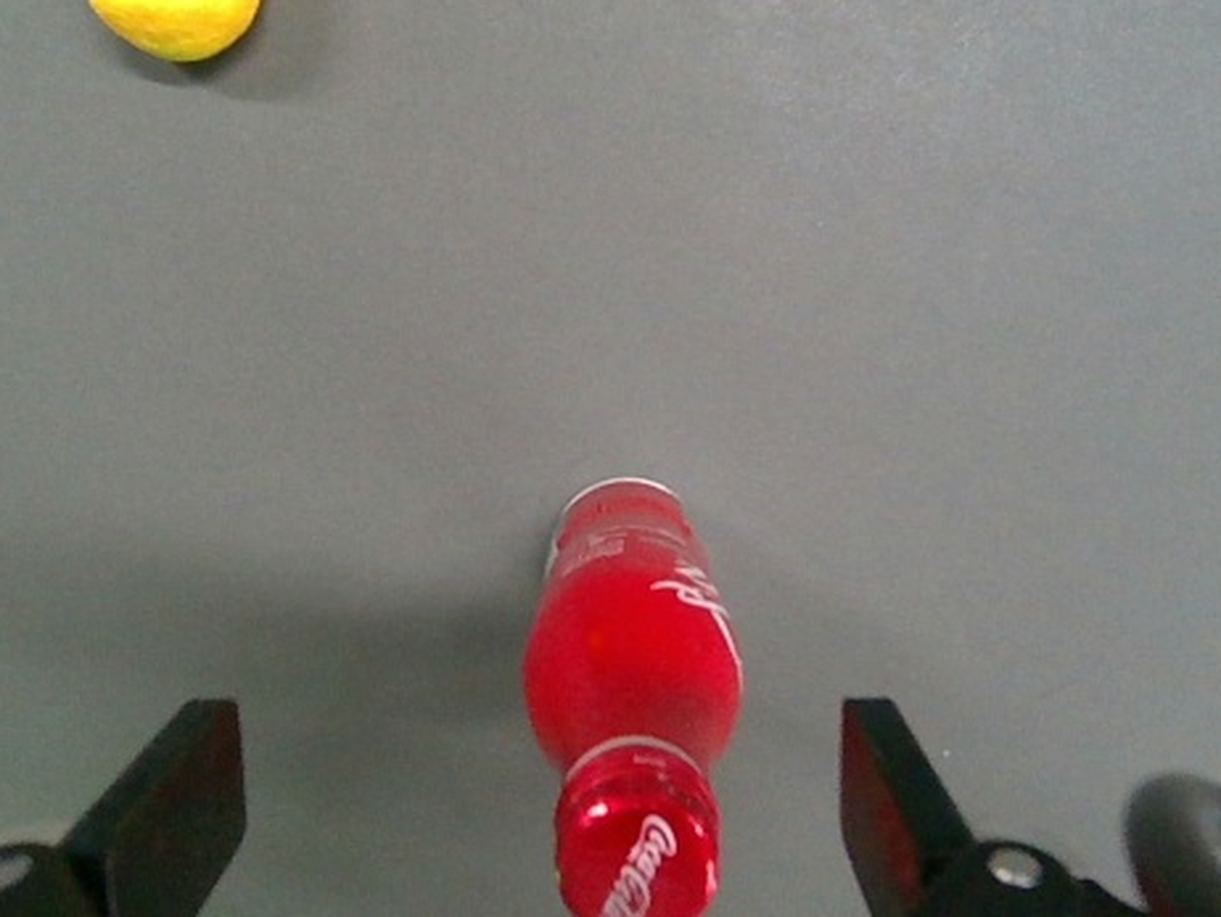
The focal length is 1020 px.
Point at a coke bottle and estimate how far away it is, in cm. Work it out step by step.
Position in the image: (630, 664)
Edges: (529, 710), (736, 710)
Apparent span = 736 - 529 = 207 px
Actual span ≈ 4.1 cm
Distance from the camera = focal length · actual span / apparent span = 1020 · 4.1 / 207 = 20.2 cm
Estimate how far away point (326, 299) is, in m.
0.335
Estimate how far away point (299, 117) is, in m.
0.329
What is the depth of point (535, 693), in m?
0.210
